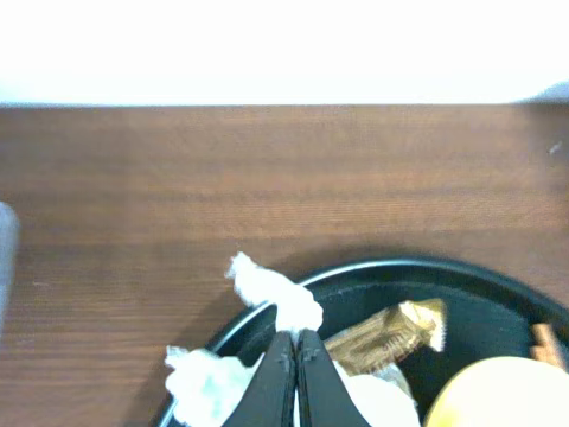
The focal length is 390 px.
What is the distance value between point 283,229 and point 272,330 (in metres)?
0.086

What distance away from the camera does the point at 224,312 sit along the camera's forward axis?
0.294 m

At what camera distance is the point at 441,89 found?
38.6 centimetres

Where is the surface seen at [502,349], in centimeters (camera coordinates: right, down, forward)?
(16.1, 10.0, 27.6)

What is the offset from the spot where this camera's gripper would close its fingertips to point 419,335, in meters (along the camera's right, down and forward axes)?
(0.089, 0.049, 0.163)

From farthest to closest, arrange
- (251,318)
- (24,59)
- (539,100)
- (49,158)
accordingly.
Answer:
(539,100)
(49,158)
(24,59)
(251,318)

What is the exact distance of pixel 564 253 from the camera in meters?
0.320

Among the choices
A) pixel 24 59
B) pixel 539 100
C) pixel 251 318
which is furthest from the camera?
pixel 539 100

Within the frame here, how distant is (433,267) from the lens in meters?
0.287

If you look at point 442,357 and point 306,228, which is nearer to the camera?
point 442,357

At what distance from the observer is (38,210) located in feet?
1.100

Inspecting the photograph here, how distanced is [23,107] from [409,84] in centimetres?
38.2

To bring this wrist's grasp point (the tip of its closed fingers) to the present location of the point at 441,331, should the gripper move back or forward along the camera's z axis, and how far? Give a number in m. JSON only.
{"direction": "forward", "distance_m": 0.181}

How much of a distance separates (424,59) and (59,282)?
36.7 cm

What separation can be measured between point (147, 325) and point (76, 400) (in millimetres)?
64

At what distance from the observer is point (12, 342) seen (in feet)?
0.932

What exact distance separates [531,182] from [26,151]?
476 mm

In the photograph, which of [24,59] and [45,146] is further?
[45,146]

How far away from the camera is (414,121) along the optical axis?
389 millimetres

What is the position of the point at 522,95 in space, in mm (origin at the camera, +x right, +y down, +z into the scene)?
(254, -126, 398)

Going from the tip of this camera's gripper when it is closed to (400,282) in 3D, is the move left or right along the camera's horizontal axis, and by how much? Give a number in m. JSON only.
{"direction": "right", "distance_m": 0.087}

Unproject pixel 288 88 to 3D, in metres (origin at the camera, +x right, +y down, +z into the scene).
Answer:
(0.004, -0.123, 0.378)

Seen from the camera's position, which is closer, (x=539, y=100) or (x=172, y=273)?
(x=172, y=273)

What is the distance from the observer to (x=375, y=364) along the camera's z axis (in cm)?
24.6

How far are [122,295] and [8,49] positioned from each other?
0.741ft

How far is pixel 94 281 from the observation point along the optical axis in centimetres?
30.6

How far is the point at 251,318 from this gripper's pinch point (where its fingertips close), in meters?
0.183
